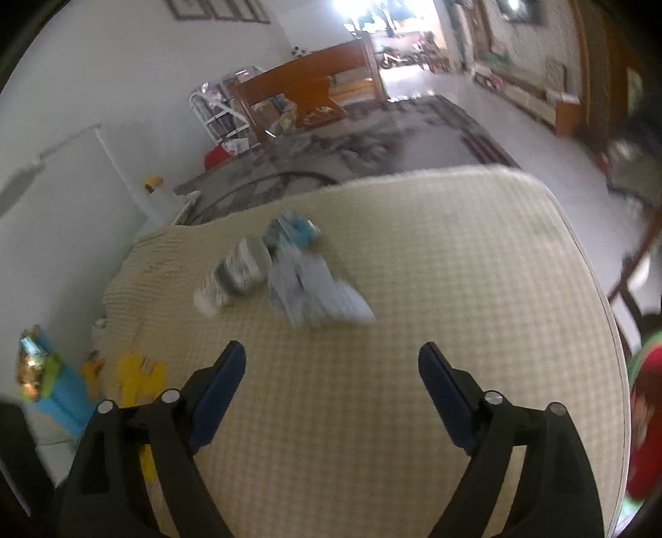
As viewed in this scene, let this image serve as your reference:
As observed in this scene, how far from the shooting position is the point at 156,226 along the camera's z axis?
1.627 feet

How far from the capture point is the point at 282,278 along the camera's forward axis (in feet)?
0.66

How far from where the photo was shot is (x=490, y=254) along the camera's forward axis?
19.8 cm

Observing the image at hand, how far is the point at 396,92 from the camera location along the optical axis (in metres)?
2.70

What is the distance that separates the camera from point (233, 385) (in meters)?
0.09

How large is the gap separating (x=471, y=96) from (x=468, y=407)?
3427 millimetres

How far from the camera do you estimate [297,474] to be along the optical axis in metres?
0.15

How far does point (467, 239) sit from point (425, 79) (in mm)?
4362

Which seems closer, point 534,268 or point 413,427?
point 413,427

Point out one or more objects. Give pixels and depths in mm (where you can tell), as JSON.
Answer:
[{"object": "wooden bench", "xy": [306, 91], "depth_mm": 549}, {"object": "cloth", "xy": [454, 255], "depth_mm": 212}, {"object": "green-rimmed red bin", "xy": [646, 422]}, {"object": "chair", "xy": [626, 277]}, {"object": "blurred cup", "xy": [235, 275], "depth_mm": 247}]

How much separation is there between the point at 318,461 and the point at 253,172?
0.53 m

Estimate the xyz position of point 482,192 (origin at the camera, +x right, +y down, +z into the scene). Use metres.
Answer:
(0.172, -0.099, 0.241)

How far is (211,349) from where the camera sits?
0.25m

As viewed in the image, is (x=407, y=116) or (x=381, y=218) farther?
(x=407, y=116)

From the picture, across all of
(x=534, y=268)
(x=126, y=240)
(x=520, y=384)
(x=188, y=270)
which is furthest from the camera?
(x=126, y=240)

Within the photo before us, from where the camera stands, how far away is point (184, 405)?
65 mm

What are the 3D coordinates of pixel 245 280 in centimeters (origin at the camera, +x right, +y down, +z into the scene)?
(-8.8, 0.1, 25.1)

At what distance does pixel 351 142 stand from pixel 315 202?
0.19 metres
